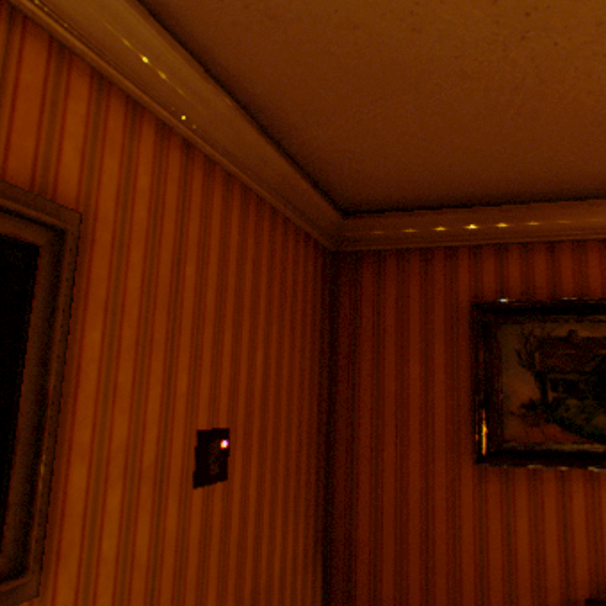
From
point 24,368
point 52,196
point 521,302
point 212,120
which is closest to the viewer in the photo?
point 24,368

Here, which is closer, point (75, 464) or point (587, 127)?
point (75, 464)

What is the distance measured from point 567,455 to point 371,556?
4.40ft

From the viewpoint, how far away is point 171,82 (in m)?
2.10

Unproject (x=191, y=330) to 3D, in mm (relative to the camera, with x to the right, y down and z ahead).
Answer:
(-414, 104, 2310)

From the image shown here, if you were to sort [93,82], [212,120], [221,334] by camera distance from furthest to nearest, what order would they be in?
1. [221,334]
2. [212,120]
3. [93,82]

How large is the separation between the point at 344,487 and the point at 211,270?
1875mm

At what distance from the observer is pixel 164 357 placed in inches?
84.6

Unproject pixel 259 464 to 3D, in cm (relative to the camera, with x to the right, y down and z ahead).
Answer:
(-19, 77, 283)

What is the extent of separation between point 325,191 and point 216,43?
4.83ft

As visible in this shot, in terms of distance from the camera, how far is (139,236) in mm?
2032

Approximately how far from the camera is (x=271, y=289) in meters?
3.00

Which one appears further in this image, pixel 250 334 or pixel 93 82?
pixel 250 334

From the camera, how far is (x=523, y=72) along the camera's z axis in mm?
2026

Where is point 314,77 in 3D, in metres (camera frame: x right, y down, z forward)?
(0.05, -0.87, 2.20)

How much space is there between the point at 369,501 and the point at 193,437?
1.67m

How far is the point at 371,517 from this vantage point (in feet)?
11.6

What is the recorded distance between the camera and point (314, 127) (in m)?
2.61

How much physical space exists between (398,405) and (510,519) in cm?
94

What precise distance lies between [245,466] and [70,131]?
1.61 metres

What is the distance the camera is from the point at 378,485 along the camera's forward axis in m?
3.56

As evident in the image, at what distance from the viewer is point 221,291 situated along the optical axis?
253 centimetres

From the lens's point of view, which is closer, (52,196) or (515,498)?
(52,196)
